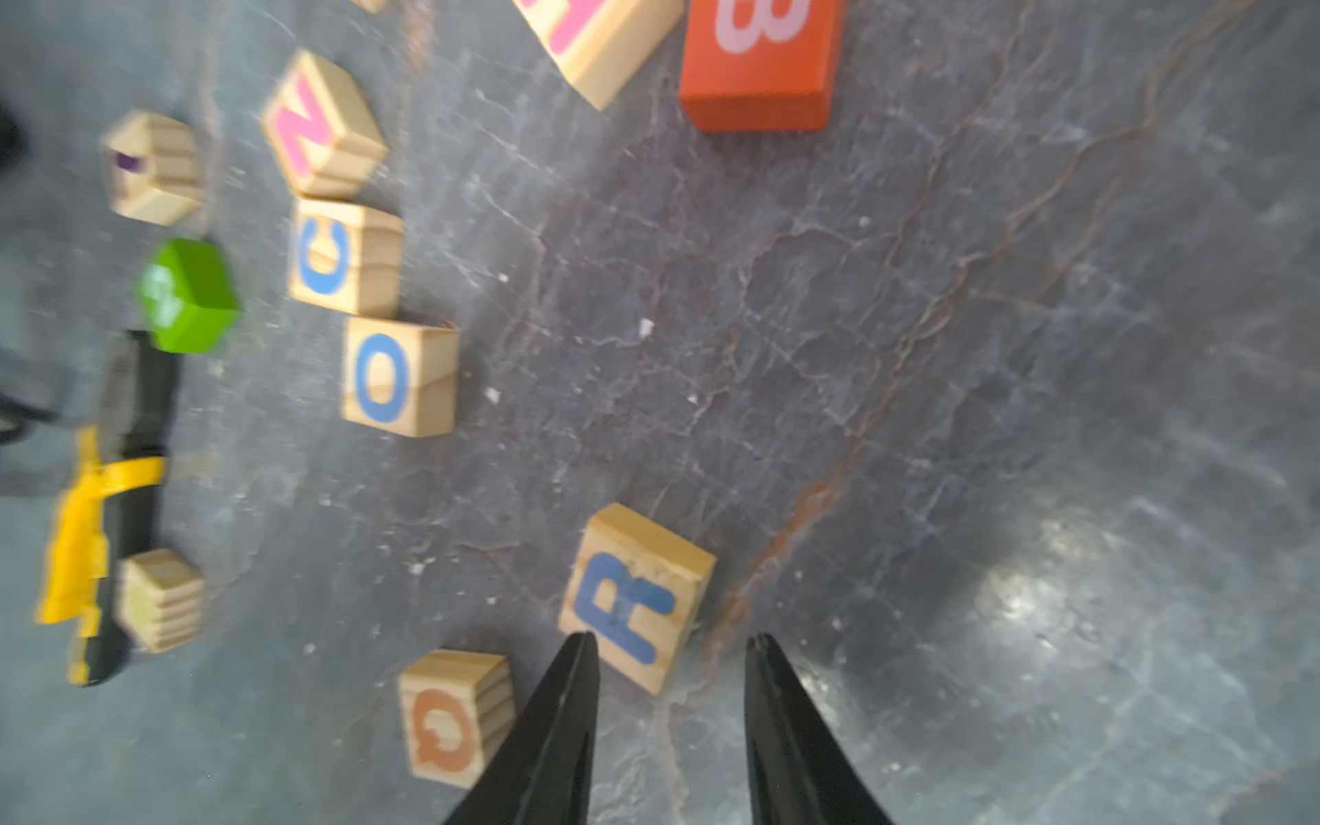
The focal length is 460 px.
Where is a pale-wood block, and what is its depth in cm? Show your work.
Pixel: (401, 359)
Endpoints: (343, 373), (456, 382)
Apparent size = √((456 - 343)² + (382 - 373)²) = 113 px
Physical size ≈ 3.4 cm
Depth = focal length · physical size / apparent size = 460 · 3.4 / 113 = 13.8 cm
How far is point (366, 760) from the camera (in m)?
0.17
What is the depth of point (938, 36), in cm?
9.0
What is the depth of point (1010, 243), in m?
0.09
